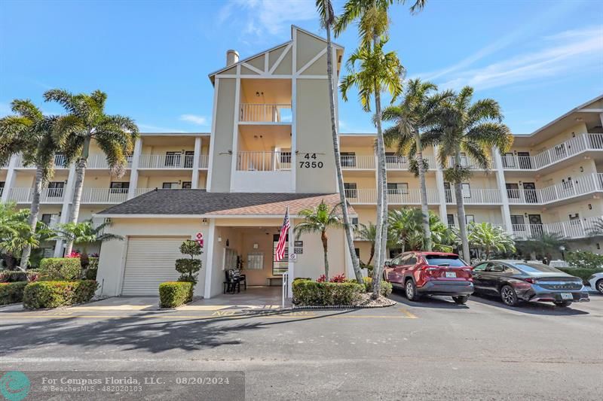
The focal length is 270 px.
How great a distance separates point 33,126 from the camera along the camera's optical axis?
12.9 metres

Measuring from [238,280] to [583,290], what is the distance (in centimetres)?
1278

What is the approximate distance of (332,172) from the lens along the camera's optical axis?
14.4 metres

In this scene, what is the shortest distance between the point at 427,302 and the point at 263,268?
379 inches

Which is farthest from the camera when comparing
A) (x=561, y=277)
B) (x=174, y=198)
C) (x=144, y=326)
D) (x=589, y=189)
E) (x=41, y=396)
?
(x=589, y=189)

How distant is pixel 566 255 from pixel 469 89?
11350mm

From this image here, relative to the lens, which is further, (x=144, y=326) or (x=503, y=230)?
(x=503, y=230)

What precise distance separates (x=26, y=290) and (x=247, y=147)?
1179cm

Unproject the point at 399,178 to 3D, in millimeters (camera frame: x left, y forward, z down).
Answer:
(-8558, 23781, -1916)

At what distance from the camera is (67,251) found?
11.4 m

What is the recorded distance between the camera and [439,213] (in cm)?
2191

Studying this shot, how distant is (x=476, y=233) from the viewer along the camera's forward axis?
17875 mm

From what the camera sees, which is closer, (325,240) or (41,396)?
(41,396)

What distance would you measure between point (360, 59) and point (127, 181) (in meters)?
21.0

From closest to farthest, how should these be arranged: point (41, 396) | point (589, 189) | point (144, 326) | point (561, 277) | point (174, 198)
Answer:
point (41, 396), point (144, 326), point (561, 277), point (174, 198), point (589, 189)

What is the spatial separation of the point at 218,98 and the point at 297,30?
6105mm

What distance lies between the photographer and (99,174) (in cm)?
2241

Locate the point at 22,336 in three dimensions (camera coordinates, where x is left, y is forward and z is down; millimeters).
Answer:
(6012, 5855, 2945)

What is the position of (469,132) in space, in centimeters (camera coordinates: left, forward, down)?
(-1045, 1683, -421)

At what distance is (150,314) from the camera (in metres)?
7.95

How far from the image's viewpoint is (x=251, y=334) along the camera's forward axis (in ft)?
19.8

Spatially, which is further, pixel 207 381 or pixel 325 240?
pixel 325 240

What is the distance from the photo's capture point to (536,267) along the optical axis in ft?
31.6
